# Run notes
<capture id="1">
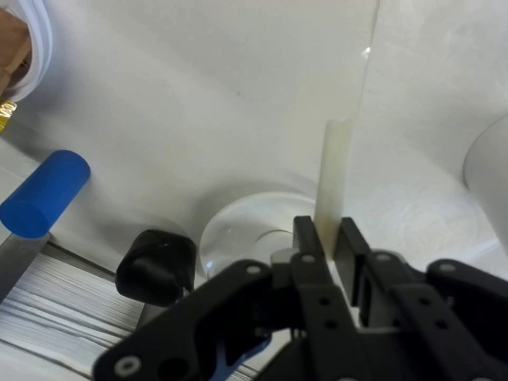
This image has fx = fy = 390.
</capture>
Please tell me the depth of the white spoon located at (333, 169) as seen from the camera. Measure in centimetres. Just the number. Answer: 14.9
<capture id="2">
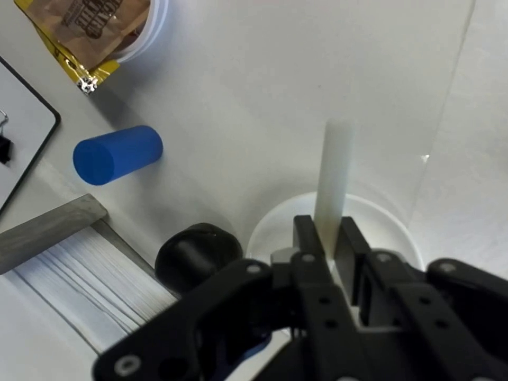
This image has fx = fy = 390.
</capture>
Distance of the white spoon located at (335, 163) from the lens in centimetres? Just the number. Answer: 16.6
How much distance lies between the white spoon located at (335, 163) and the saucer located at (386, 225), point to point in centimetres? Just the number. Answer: 10.4
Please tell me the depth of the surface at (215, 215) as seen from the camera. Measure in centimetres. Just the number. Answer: 30.1
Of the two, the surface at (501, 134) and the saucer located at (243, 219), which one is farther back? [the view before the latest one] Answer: saucer located at (243, 219)
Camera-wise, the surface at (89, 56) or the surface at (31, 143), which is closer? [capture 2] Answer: surface at (89, 56)
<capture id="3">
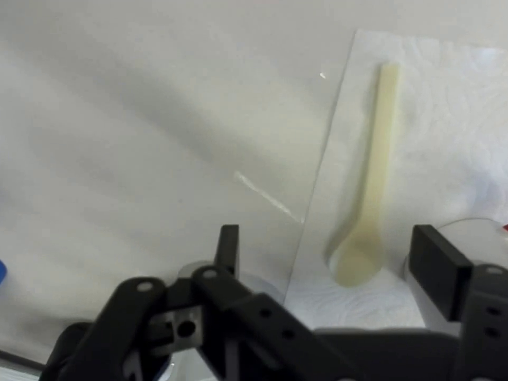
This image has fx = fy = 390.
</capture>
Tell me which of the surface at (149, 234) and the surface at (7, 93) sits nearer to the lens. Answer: surface at (7, 93)
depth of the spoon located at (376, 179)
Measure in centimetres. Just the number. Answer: 22.2
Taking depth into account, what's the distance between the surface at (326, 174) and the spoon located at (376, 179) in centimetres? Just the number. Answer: 2.9
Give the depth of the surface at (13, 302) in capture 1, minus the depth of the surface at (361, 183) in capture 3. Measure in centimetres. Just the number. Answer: 5.9
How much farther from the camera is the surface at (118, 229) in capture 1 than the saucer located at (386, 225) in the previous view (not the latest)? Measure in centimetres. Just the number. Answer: 6.7
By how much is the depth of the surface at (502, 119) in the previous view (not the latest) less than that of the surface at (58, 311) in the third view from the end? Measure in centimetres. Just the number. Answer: 7.3
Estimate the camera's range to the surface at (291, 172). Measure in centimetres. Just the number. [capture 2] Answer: 27.3
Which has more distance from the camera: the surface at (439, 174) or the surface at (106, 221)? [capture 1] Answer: surface at (106, 221)
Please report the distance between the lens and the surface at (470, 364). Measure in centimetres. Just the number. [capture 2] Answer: 7.4
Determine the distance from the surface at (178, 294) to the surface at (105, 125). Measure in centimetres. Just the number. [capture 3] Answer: 11.4
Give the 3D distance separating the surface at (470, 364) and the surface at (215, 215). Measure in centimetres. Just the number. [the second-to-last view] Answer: 23.9
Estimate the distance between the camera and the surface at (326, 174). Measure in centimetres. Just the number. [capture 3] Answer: 21.9
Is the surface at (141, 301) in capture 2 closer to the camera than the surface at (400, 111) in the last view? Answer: no
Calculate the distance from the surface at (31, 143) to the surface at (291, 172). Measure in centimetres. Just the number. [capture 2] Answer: 22.3
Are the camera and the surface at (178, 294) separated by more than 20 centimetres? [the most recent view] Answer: no
